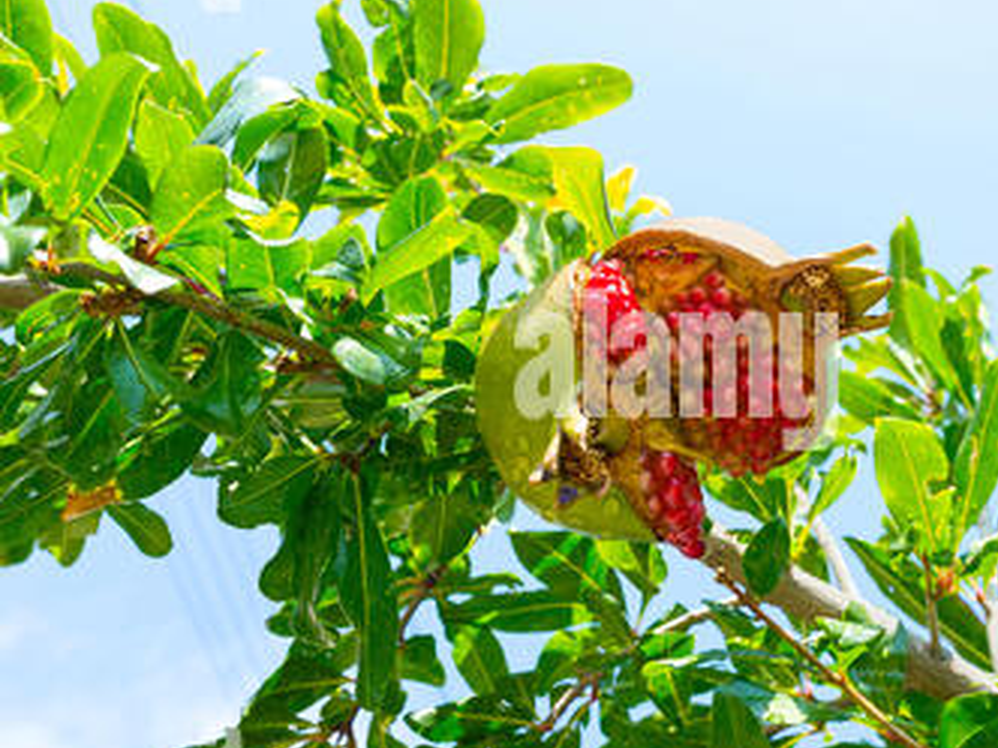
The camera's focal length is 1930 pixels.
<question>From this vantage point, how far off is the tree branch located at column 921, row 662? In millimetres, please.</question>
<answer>507 millimetres</answer>
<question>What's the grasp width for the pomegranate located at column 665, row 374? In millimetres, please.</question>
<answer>92 millimetres</answer>
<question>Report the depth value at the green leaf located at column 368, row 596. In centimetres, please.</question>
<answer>49.6 centimetres</answer>
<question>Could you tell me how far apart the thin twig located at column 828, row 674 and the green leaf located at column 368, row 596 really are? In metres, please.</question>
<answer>0.120 metres</answer>
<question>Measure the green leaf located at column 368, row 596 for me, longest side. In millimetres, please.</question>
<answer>58 millimetres</answer>
